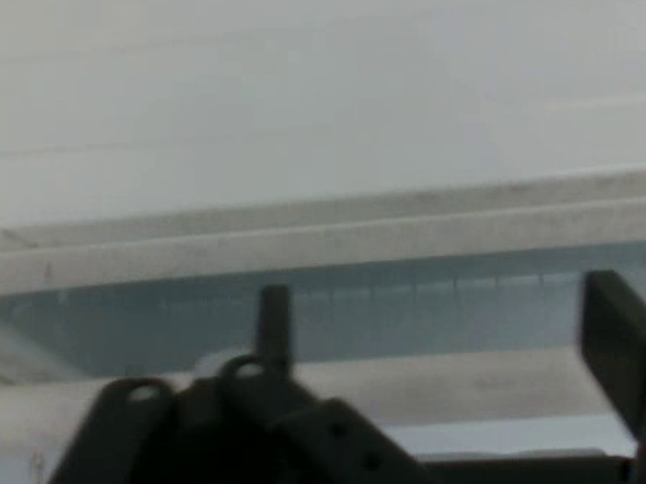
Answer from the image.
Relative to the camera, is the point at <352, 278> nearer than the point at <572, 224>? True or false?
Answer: False.
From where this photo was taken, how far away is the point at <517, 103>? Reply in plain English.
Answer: The point at <517, 103> lies at roughly 24 cm from the camera.
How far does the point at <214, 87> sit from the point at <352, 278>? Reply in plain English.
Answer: As the crow flies, the point at <352, 278> to the point at <214, 87> is 31 cm.
